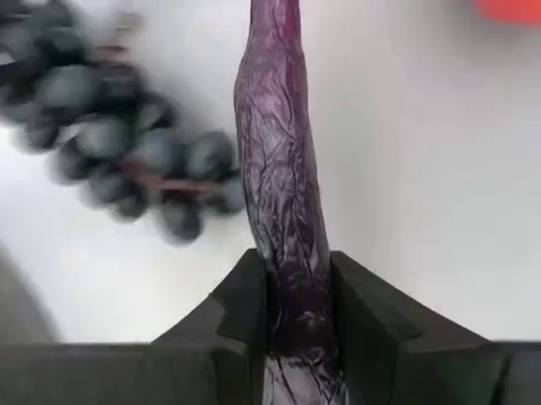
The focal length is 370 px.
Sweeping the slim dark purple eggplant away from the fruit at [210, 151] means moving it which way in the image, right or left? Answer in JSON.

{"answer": "right"}

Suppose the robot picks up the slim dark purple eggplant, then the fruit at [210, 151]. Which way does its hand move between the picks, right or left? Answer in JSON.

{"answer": "left"}

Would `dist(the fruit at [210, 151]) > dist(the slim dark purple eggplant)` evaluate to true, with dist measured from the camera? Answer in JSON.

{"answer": "yes"}

